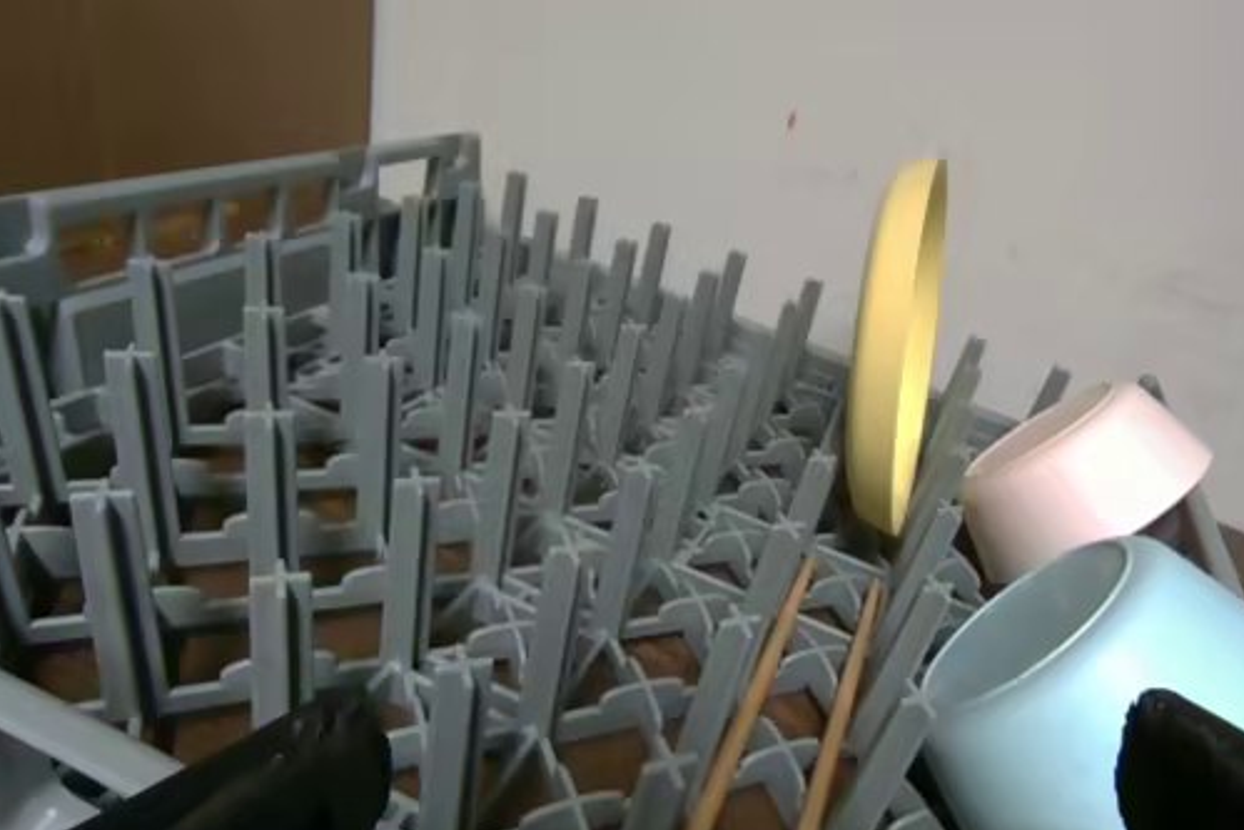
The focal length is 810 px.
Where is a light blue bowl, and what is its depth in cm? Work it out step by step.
Position in the image: (1118, 624)
Endpoints: (948, 802), (1235, 598)
Size in pixels = sqrt((1235 - 948)^2 + (802 - 598)^2) = 352 px
True size: about 10.3 cm
Distance from the camera = focal length * true size / size in pixels = 810 * 10.3 / 352 = 23.7 cm
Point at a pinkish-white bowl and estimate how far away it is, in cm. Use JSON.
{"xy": [1100, 462], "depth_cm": 34.0}
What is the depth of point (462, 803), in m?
0.21
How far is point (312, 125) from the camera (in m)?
0.62
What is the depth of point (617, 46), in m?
0.59
